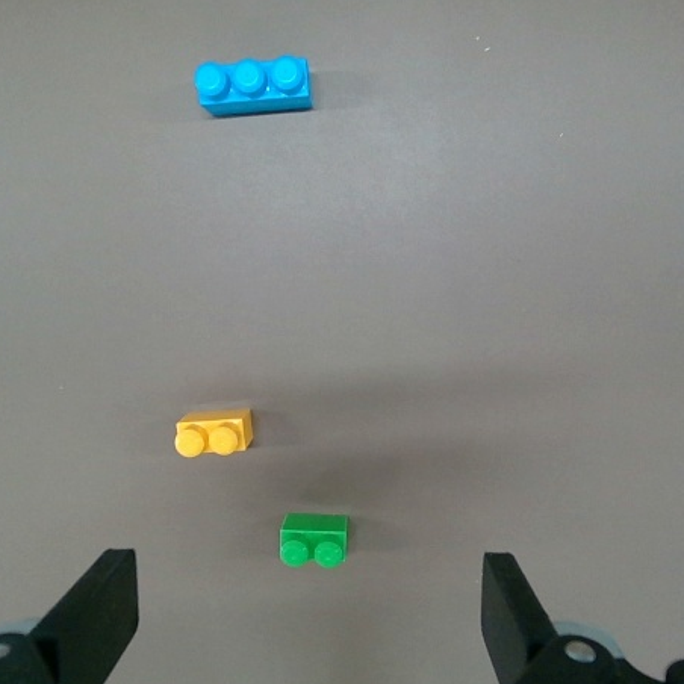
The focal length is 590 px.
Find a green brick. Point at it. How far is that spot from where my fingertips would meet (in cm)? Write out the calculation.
Where the fingertips would meet: at (312, 565), depth ≈ 16.4 cm
Green brick: at (315, 540), depth ≈ 55.0 cm
Ahead = object depth - fingertip depth = 55.0 - 16.4 = 38.6 cm
Right of the fingertips ≈ -2.2 cm
Down from the fingertips ≈ 12.3 cm
Total distance = √(ahead² + right² + down²) = √(38.6² + (-2.2)² + 12.3²) = 40.6 cm
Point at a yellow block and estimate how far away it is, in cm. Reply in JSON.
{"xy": [214, 433], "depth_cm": 52.7}
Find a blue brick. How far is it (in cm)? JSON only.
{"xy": [253, 83], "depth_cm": 48.5}
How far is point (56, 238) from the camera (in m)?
0.556
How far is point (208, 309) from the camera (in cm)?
56.4
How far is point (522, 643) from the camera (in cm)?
11.5
